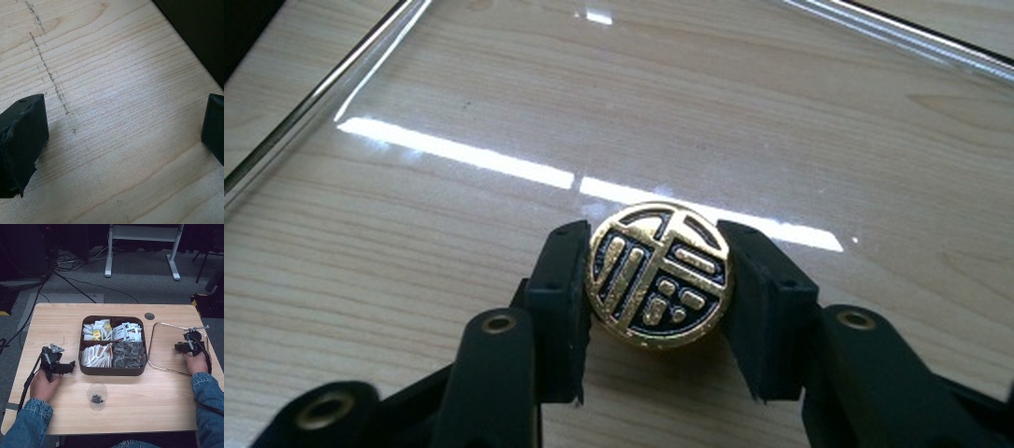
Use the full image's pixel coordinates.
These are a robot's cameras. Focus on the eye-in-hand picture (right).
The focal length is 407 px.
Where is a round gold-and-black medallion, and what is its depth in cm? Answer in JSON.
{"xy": [659, 275], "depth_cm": 8.5}
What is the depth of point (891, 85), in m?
0.139
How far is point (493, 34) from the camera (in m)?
0.147
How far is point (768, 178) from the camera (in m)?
0.127
